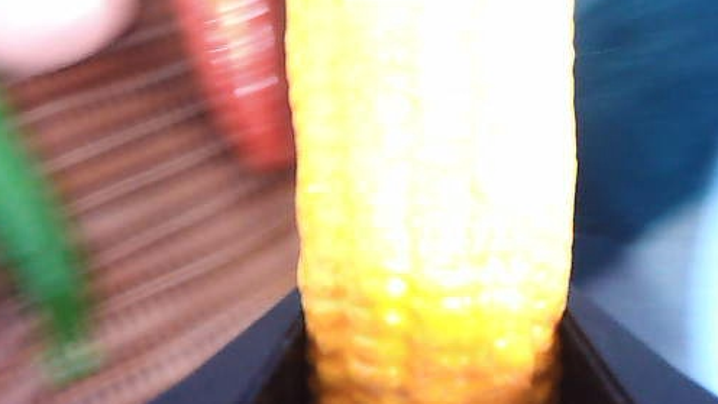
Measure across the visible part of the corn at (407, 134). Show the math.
True size ≈ 4.2 cm
Edge pixels: (296, 136), (575, 133)
Size in the image = √((575 − 296)² + (136 − 133)²) = 279 px
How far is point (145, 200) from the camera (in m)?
0.28
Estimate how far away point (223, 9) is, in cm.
27.2
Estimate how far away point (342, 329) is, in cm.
9.3
